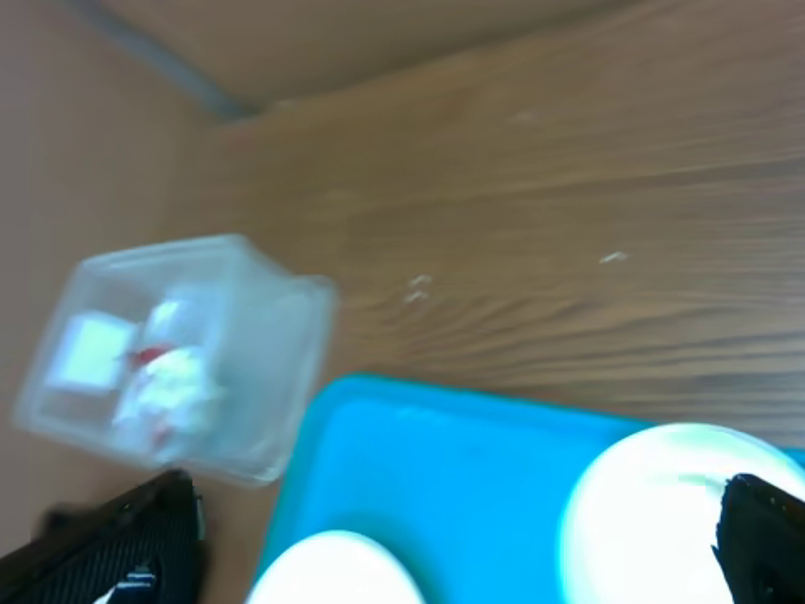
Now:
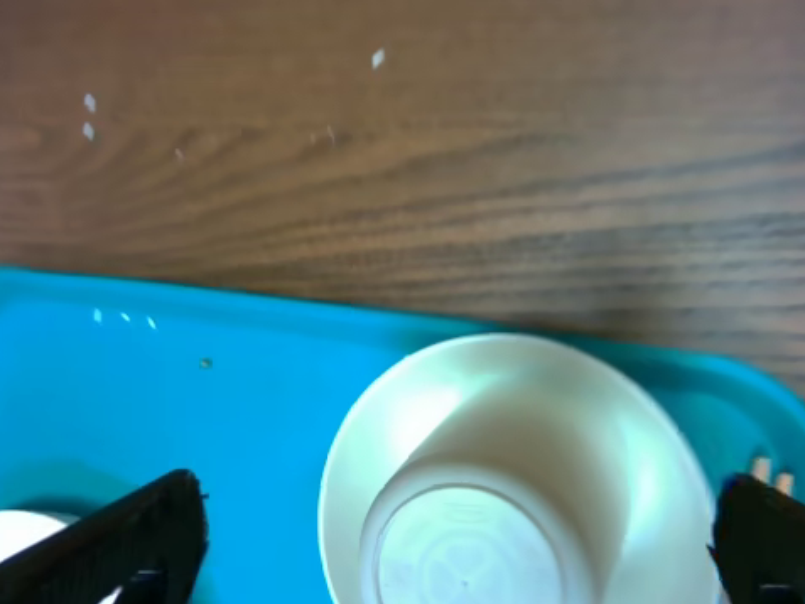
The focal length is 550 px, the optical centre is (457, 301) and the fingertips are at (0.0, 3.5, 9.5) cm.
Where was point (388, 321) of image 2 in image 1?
[612, 424]
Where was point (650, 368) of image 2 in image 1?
out of view
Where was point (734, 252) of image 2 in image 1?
out of view
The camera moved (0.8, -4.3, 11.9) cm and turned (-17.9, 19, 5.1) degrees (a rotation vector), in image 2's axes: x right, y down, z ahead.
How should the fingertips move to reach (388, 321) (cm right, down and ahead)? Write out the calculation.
Match in image 1: (612, 424)
Lens distortion: small
With the camera's turn undone = (612, 424) rotated by (17.9, -19, -5.1) degrees = (426, 242)
Parallax in y = 242 - 321 = -79 px
Pixels from centre = 242 - 301 = -59 px
Depth = (focal length * move down - pixels from centre * move ahead) / parallax = (550 * (-4.3) - (-59) * 11.9) / (-79) = (-2365 - (-702.1)) / (-79) = -1662.9 / (-79) = 21.0 cm
Right of the camera = (x - centre x) * depth / focal length = (388 - 457) * 21.0 / 550 = -2.6 cm
Down from the camera = (y - centre y) * depth / focal length = (321 - 301) * 21.0 / 550 = 0.8 cm
Offset = (right, down, depth) - fingertips = (-2.6, 0.8, 21.0) - (0.0, 3.5, 9.5) = (-2.6, -2.7, 11.5) cm
Would the fingertips close on that exact spot? no
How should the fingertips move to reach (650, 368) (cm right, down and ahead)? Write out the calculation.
Match in image 1: out of view, so can't triangulate
Depth by eye: about 18.5 cm
Right of the camera = (x - centre x) * depth / focal length = (650 - 457) * 18.5 / 550 = 6.5 cm
Down from the camera = (y - centre y) * depth / focal length = (368 - 301) * 18.5 / 550 = 2.3 cm
Offset = (right, down, depth) - fingertips = (6.5, 2.3, 18.5) - (0.0, 3.5, 9.5) = (6.5, -1.2, 9.0) cm
Would the fingertips close on that exact spot? no
